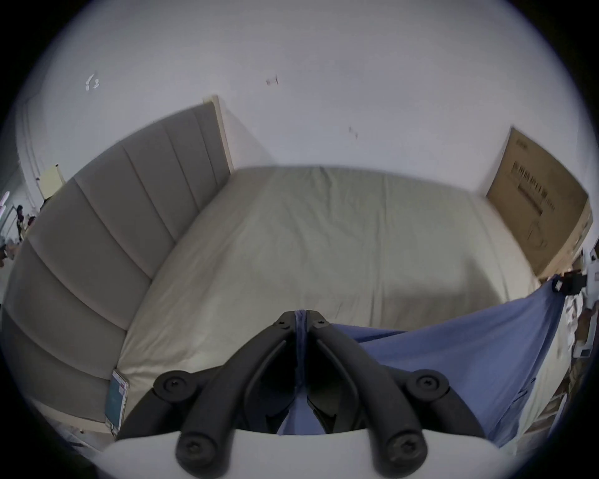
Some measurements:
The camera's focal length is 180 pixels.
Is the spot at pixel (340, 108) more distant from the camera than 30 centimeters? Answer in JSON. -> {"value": true}
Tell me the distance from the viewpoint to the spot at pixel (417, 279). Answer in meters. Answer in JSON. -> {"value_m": 0.361}
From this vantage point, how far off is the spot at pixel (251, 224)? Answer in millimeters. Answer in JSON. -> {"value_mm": 515}
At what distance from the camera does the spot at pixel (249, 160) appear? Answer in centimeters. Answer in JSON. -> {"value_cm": 79.5}
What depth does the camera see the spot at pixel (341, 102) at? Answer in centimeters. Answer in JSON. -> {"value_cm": 55.3}
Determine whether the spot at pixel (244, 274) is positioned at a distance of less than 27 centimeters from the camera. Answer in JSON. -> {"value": false}
